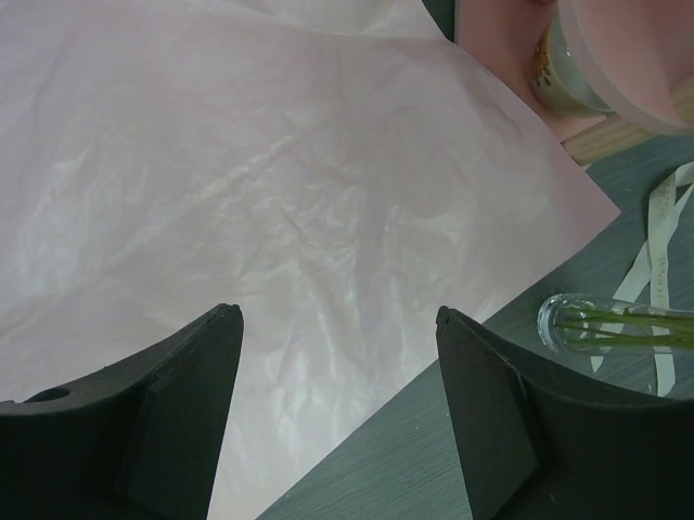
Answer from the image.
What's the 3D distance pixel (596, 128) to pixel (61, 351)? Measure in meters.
Approximately 0.497m.

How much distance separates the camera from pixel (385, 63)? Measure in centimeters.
Approximately 44.7cm.

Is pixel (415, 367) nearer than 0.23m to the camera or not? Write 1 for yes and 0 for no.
0

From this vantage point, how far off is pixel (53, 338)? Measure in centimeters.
Approximately 37.0cm.

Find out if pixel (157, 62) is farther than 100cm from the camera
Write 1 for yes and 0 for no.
0

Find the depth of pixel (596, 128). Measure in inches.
Approximately 13.8in.

